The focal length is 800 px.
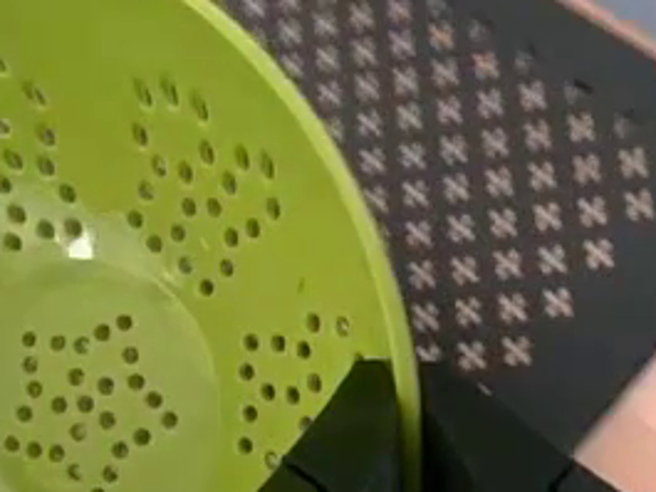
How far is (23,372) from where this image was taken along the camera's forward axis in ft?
0.524

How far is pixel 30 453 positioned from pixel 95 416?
0.016m

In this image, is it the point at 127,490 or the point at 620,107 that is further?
the point at 620,107

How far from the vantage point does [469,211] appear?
21.6 centimetres

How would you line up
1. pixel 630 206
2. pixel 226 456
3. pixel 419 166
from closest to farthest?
pixel 226 456 → pixel 630 206 → pixel 419 166

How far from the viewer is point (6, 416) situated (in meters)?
0.160

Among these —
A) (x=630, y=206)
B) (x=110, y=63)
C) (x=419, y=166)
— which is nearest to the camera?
(x=110, y=63)

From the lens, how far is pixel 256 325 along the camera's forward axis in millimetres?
145

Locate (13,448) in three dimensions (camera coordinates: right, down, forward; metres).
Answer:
(-0.063, 0.040, 0.159)

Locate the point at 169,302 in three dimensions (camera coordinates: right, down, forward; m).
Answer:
(-0.031, 0.011, 0.157)

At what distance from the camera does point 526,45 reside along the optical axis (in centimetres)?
22.1

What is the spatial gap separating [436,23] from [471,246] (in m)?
0.066

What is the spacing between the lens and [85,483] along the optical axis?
0.157 m

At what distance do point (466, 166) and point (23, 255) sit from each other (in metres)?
0.117

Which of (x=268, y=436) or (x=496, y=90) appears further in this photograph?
(x=496, y=90)

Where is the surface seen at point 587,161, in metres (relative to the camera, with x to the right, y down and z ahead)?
(0.068, -0.022, 0.209)

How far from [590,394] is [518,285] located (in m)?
0.032

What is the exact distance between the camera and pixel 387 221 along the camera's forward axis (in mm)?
223

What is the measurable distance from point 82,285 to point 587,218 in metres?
0.125

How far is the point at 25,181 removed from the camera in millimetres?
154

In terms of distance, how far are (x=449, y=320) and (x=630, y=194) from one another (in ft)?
0.183

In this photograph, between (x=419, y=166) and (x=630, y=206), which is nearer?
(x=630, y=206)

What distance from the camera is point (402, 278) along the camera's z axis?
0.218 m
